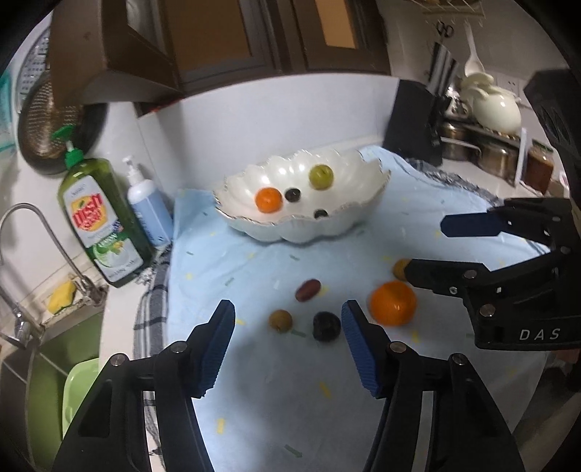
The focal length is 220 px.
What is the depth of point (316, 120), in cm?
46.6
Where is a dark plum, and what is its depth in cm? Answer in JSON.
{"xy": [326, 326], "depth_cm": 18.5}
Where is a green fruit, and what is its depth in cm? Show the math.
Pixel: (320, 177)
Endpoints: (308, 177), (334, 177)
Span in pixels = 334 - 308 = 26 px
Physical span ≈ 4.9 cm
Distance from the camera = focal length × physical span / span in pixels = 220 × 4.9 / 26 = 41.5 cm
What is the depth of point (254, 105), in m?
0.386
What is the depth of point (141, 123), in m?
0.296
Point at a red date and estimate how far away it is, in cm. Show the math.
Pixel: (307, 289)
Endpoints: (295, 299), (320, 281)
Span in pixels = √((320 - 295)² + (299 - 281)²) = 31 px
Physical span ≈ 3.3 cm
Distance from the camera = focal length × physical span / span in pixels = 220 × 3.3 / 31 = 23.4 cm
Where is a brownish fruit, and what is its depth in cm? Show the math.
Pixel: (280, 320)
Endpoints: (268, 321), (292, 321)
Span in pixels = 292 - 268 = 24 px
Physical span ≈ 2.3 cm
Distance from the camera = focal length × physical span / span in pixels = 220 × 2.3 / 24 = 21.1 cm
